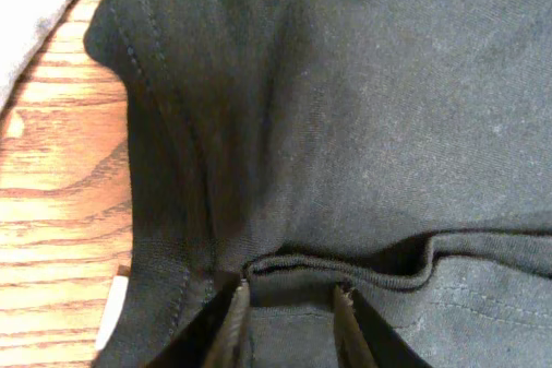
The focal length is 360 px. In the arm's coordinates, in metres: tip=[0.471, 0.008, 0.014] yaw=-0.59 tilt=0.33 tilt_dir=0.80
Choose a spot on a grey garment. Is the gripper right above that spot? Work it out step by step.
Grey garment: pixel (2, 9)
Spot straight below the gripper: (287, 276)
Error right in the picture ≈ -0.071 m
Error up in the picture ≈ 0.073 m
Picture right, in the arm's axes = (cos(yaw), sin(yaw)) = (cos(-0.59), sin(-0.59)) = (0.831, -0.556)
Picture up, in the arm's axes = (-sin(yaw), cos(yaw)) = (0.556, 0.831)
Move = error right × picture right + error up × picture up = -0.071 × (0.831, -0.556) + 0.073 × (0.556, 0.831) = (-0.018, 0.100) m
Target = tip + move = (0.471, 0.008) + (-0.018, 0.100) = (0.453, 0.108) m
Length of the move = √((-0.018)² + 0.100²) = 0.102 m
Lined up (within 0.02 m)? 0.102 ≥ 0.02, so no
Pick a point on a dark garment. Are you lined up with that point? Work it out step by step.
Dark garment: pixel (385, 120)
Spot straight below the gripper: (287, 276)
Error right in the picture ≈ 0.027 m
Error up in the picture ≈ 0.047 m
Picture right, in the arm's axes = (cos(yaw), sin(yaw)) = (cos(-0.59), sin(-0.59)) = (0.831, -0.556)
Picture up, in the arm's axes = (-sin(yaw), cos(yaw)) = (0.556, 0.831)
Move = error right × picture right + error up × picture up = 0.027 × (0.831, -0.556) + 0.047 × (0.556, 0.831) = (0.049, 0.024) m
Target = tip + move = (0.471, 0.008) + (0.049, 0.024) = (0.520, 0.032) m
Length of the move = √(0.049² + 0.024²) = 0.055 m
Lined up (within 0.02 m)? 0.055 ≥ 0.02, so no
